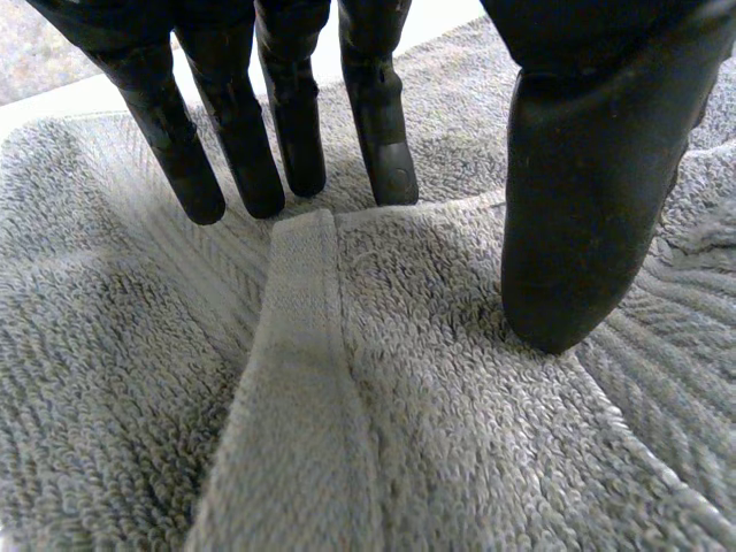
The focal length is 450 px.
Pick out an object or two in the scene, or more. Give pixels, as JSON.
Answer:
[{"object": "towel", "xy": [346, 403]}]

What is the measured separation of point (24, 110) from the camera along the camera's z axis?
1.300 ft

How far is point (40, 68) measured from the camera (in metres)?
0.416
